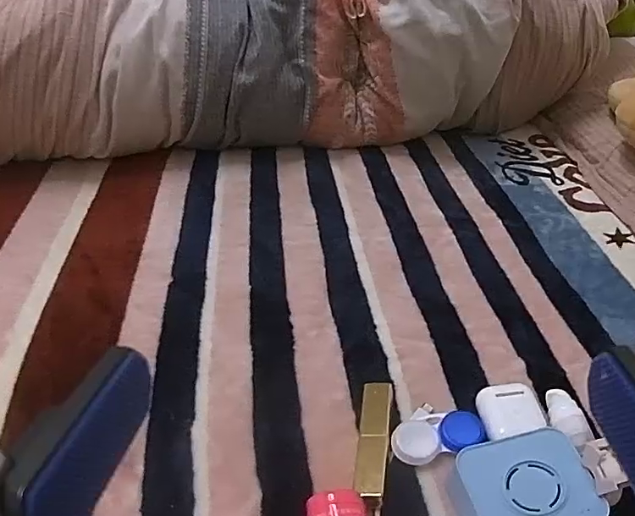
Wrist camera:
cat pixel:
not in view
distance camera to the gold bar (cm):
30.4
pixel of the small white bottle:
(568, 409)
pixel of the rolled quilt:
(170, 58)
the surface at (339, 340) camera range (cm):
39.4
